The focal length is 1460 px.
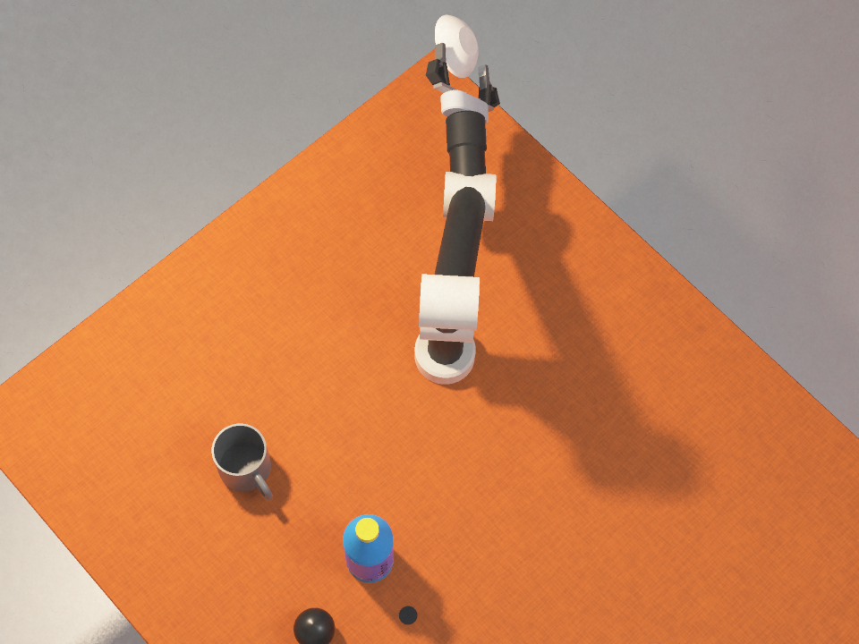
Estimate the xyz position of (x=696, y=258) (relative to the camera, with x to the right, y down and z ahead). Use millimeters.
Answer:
(596, -141, 3261)

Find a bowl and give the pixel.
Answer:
(457, 45)

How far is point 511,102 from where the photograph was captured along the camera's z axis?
341.1 cm

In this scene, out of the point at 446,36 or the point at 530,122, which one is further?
the point at 530,122

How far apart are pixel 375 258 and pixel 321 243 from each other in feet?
0.28

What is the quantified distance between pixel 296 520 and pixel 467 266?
1.491 ft

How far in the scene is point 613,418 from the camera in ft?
7.04

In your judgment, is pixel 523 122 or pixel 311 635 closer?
pixel 311 635

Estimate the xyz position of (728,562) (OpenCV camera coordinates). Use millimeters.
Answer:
(423, 339, 2063)

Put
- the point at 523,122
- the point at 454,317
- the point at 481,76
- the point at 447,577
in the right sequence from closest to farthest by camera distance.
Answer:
1. the point at 454,317
2. the point at 447,577
3. the point at 481,76
4. the point at 523,122

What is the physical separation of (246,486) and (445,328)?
0.40 meters

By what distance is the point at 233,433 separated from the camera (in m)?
2.07

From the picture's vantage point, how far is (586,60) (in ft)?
11.35

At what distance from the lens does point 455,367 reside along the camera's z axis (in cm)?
213.4

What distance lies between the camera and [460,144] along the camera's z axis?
213.9cm

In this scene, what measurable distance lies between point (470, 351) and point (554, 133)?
1.35 m

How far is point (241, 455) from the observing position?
6.917 feet

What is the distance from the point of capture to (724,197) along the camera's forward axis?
10.902 feet

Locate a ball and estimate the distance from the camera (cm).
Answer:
(314,627), 196.2 cm
